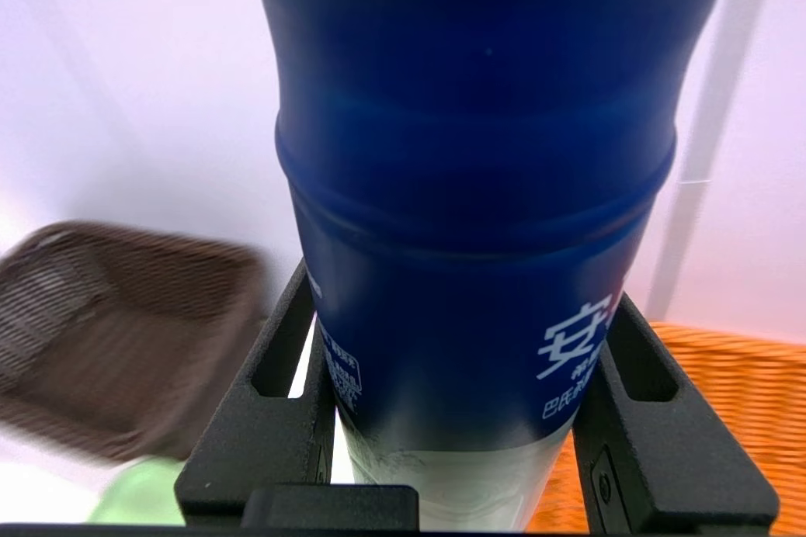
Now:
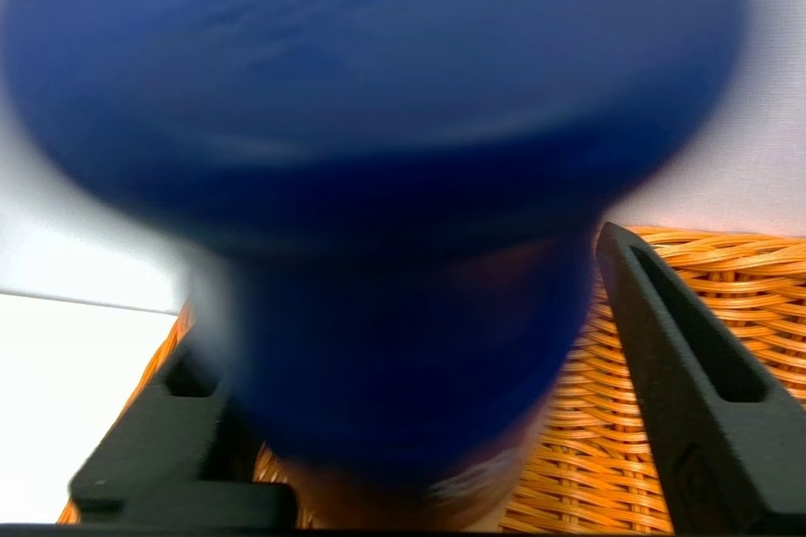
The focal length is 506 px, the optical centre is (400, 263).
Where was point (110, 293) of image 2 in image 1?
hidden
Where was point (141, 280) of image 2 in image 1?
hidden
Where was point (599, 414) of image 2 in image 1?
hidden
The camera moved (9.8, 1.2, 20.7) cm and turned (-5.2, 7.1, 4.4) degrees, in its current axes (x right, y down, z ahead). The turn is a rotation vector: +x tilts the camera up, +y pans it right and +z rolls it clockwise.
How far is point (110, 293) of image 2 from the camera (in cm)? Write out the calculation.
Match in image 1: hidden, so can't triangulate
Estimated depth ≈ 26.6 cm
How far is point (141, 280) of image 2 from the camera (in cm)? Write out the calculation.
Match in image 1: hidden, so can't triangulate
Estimated depth ≈ 25.0 cm
